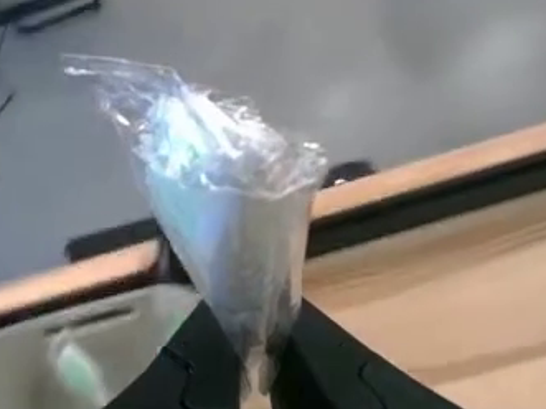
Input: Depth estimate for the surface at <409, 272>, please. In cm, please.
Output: 35.3
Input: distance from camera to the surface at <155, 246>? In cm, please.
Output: 34.0
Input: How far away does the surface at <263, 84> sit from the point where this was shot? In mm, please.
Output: 1470
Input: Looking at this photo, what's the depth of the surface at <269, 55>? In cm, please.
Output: 150.8
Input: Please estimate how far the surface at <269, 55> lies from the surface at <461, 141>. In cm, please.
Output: 54.8
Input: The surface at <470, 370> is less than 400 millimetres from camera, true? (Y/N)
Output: Y
